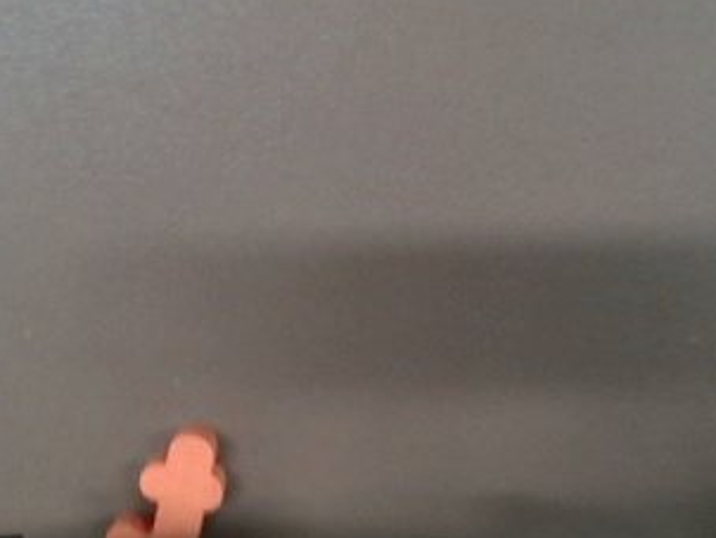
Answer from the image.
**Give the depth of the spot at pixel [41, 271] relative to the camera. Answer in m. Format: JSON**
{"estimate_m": 0.184}

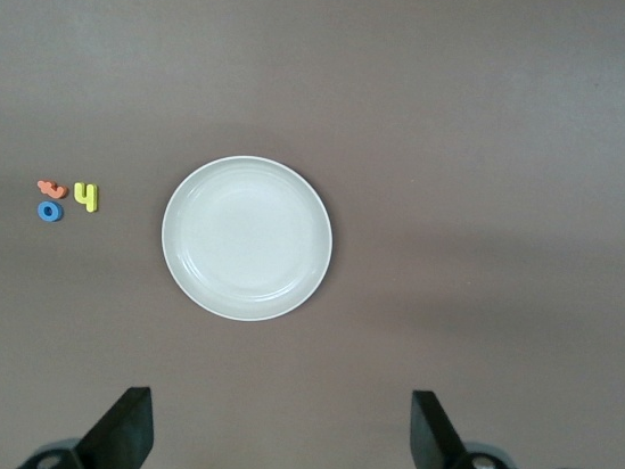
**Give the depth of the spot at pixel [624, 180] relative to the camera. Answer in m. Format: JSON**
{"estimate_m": 0.512}

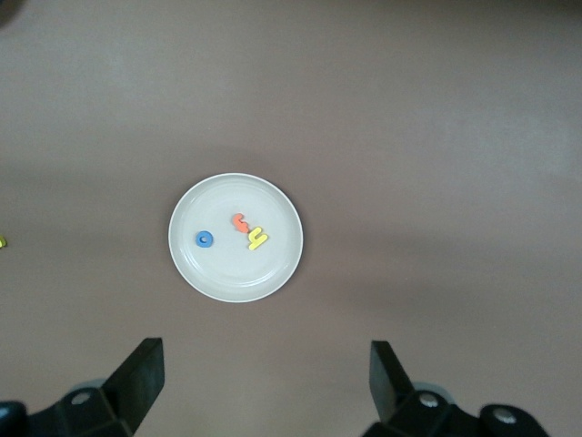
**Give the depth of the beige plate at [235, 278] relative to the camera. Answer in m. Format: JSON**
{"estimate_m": 0.555}

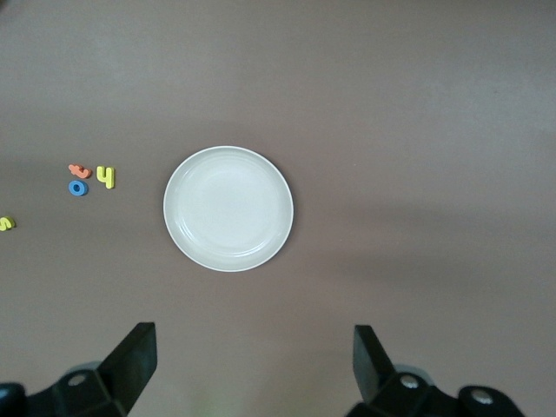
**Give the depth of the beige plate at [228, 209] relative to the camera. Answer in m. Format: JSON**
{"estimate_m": 0.534}

